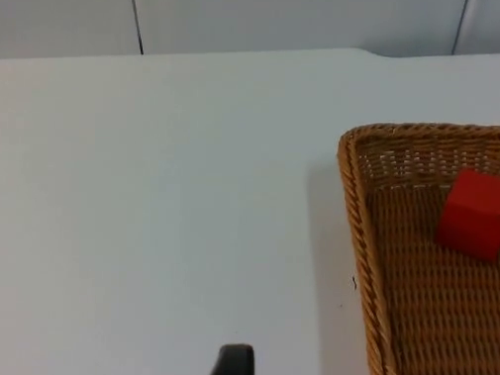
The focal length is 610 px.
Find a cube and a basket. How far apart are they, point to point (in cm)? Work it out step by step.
Cube: pixel (476, 220), depth ≈ 48.7 cm
Basket: pixel (460, 326), depth ≈ 46.9 cm
Gap in the image plane ≈ 8.3 cm
Depth gap = 48.7 - 46.9 = 1.8 cm
Straight-line distance = √(gap in the image plane² + depth gap²) = √(8.3² + 1.8²) = 8.5 cm
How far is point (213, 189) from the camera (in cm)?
59.6
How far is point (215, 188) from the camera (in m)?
0.596
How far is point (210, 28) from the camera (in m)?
0.751
